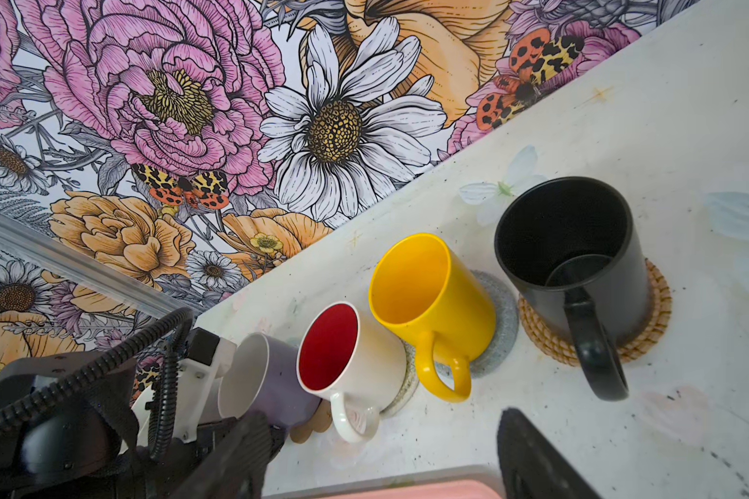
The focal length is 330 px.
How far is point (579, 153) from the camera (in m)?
0.354
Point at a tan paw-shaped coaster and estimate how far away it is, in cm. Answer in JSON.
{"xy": [319, 423], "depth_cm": 38.3}
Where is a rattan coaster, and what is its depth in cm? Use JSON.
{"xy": [539, 334], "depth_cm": 27.9}
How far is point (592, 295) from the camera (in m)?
0.189
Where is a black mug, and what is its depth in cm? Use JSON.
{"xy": [568, 251], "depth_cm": 27.4}
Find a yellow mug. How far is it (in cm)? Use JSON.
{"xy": [416, 265], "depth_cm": 31.2}
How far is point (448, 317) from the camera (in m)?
0.248
